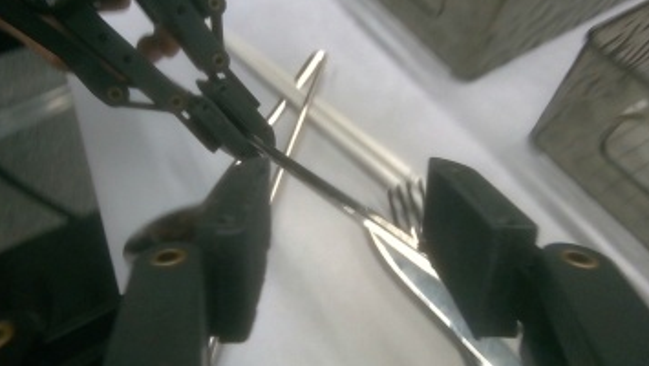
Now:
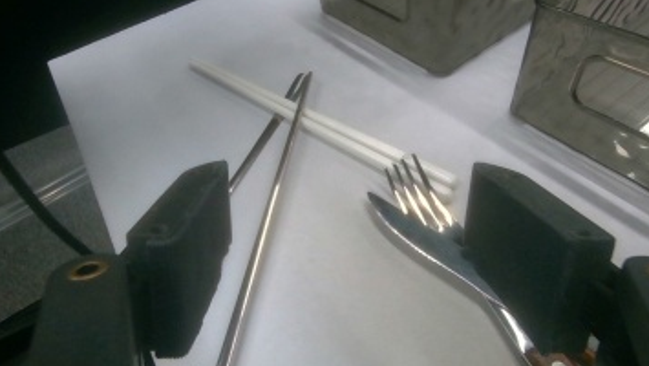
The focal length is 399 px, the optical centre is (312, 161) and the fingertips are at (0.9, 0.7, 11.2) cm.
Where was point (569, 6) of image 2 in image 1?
[619, 43]
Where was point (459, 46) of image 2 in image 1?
[491, 52]
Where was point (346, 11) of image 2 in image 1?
out of view
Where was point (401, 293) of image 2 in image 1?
[382, 322]
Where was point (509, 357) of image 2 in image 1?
out of view
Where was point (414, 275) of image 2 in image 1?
[397, 304]
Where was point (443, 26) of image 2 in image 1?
[477, 33]
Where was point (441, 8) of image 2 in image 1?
[478, 15]
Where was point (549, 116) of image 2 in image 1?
[570, 150]
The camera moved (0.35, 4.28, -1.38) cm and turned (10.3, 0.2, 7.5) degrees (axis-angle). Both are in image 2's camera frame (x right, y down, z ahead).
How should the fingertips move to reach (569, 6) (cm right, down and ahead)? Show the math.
Match in image 1: (619, 43)
Lens distortion: small
With the camera's turn undone = (619, 43) rotated by (-10.3, -0.2, -7.5) degrees = (591, 81)
Disparity in y = 81 - 6 = 75 px
Pixels from centre = 81 - 161 = -80 px
Depth = (focal length * move down - pixels from centre * move ahead) / disparity = (399 * 4.28 - (-80) * (-1.38)) / 75 = (1707.72 - 110.4) / 75 = 1597.32 / 75 = 21.3 cm
Right of the camera ≈ 13.9 cm
Down from the camera ≈ -8.4 cm
From the fingertips = (right, down, depth) - fingertips = (13.9, -8.4, 21.3) - (0.9, 0.7, 11.2) = (13.0, -9.1, 10.1) cm
Between the fingers? no
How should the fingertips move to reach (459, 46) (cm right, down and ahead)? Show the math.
Match in image 1: (491, 52)
Lens distortion: small
With the camera's turn undone = (491, 52) rotated by (-10.3, -0.2, -7.5) degrees = (472, 105)
Disparity in y = 105 - 46 = 59 px
Pixels from centre = 105 - 161 = -56 px
Depth = (focal length * move down - pixels from centre * move ahead) / disparity = (399 * 4.28 - (-56) * (-1.38)) / 59 = (1707.72 - 77.28) / 59 = 1630.44 / 59 = 27.6 cm
Right of the camera = (x - centre x) * depth / focal length = (459 - 312) * 27.6 / 399 = 10.2 cm
Down from the camera = (y - centre y) * depth / focal length = (46 - 161) * 27.6 / 399 = -8.0 cm
From the fingertips = (right, down, depth) - fingertips = (10.2, -8.0, 27.6) - (0.9, 0.7, 11.2) = (9.3, -8.7, 16.4) cm
Between the fingers? no
